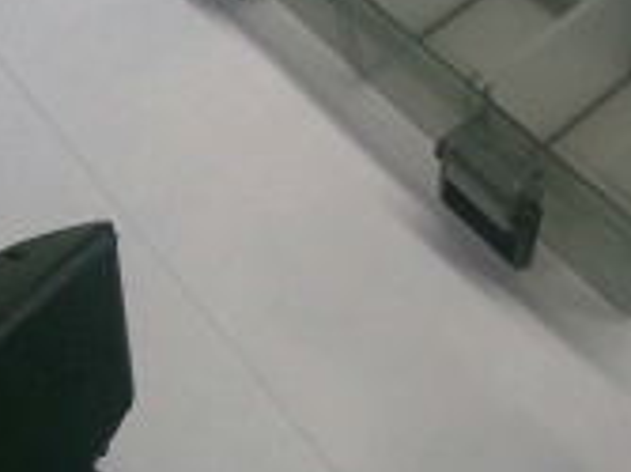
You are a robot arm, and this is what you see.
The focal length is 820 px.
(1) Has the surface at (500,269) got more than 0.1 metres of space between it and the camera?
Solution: yes
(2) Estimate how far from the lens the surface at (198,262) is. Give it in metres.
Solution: 0.205 metres
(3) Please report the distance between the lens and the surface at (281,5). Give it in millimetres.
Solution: 238 millimetres
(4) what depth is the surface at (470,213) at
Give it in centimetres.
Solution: 18.3 centimetres
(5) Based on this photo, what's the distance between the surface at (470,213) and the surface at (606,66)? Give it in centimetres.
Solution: 5.0 centimetres
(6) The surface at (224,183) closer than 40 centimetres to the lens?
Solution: yes
